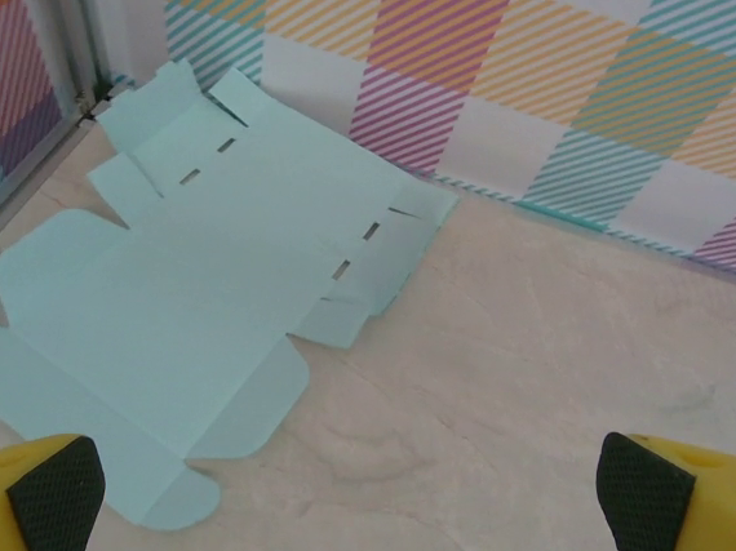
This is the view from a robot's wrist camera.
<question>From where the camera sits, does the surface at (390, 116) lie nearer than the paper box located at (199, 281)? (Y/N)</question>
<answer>N</answer>
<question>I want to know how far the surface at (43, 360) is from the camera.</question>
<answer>29.9 cm</answer>
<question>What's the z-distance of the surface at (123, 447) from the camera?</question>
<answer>28.3 cm</answer>
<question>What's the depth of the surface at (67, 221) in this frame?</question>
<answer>35.7 cm</answer>
